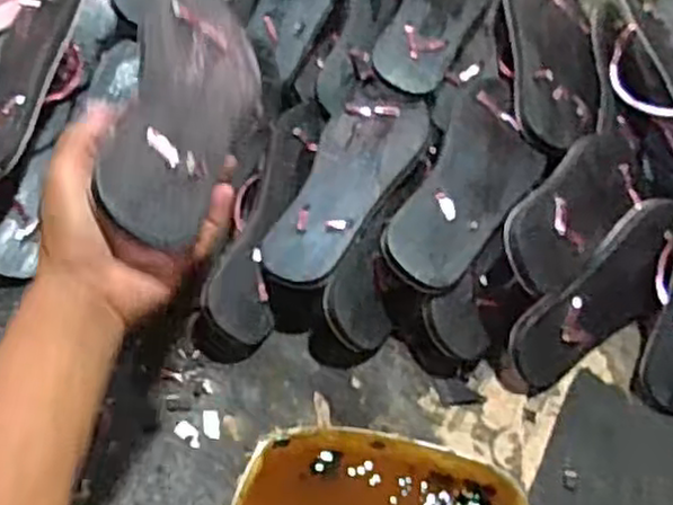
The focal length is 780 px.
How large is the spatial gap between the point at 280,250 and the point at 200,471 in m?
0.193

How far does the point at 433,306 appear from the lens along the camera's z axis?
0.665m

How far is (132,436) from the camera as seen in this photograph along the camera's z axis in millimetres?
624

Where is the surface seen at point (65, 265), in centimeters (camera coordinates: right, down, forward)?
(-14.5, 0.7, 40.6)

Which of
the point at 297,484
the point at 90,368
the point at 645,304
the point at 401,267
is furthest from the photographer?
the point at 645,304

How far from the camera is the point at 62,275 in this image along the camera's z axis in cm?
40.3

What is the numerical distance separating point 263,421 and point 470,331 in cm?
19.1

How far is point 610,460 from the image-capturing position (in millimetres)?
666

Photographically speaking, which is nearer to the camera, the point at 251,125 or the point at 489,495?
the point at 489,495

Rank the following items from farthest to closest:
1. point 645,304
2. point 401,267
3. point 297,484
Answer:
point 645,304 → point 401,267 → point 297,484

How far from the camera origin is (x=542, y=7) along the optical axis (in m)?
0.817

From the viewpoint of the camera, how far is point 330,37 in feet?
2.712

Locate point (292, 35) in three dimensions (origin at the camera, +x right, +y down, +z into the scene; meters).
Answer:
(-0.044, -0.217, 0.776)

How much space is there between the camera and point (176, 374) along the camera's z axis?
660 mm

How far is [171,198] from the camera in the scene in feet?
1.445

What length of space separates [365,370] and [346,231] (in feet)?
0.391

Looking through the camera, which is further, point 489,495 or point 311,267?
point 311,267

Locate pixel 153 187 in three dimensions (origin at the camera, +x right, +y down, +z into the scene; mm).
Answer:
(-105, -37, 438)

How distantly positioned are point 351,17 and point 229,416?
0.425 metres

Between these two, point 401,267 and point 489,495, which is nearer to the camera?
point 489,495

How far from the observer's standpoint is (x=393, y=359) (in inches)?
26.70

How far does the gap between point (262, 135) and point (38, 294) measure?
0.357m

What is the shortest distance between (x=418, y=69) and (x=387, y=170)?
11.8cm
